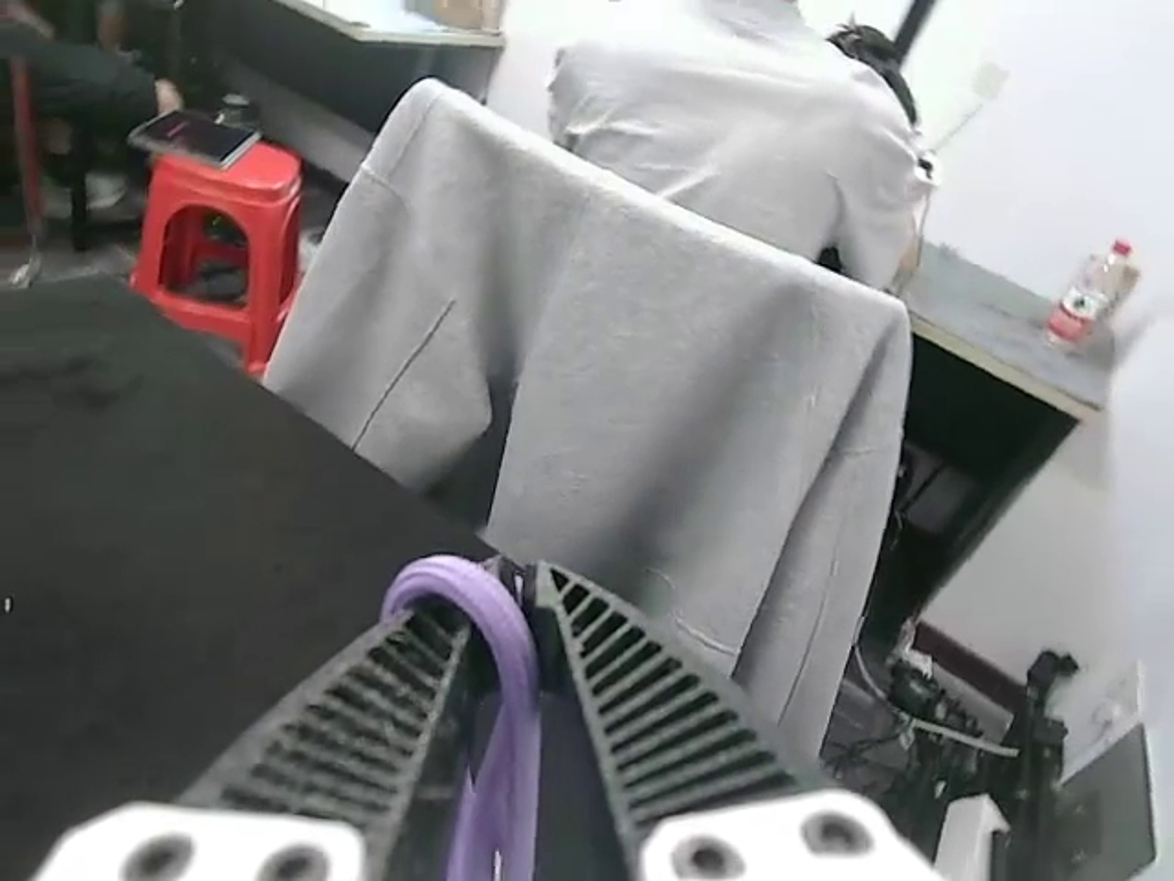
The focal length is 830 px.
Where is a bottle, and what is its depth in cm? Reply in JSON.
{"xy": [1103, 279], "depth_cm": 154.0}
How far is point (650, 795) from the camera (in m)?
0.082
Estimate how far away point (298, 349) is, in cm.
77.7
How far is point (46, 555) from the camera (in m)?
0.490
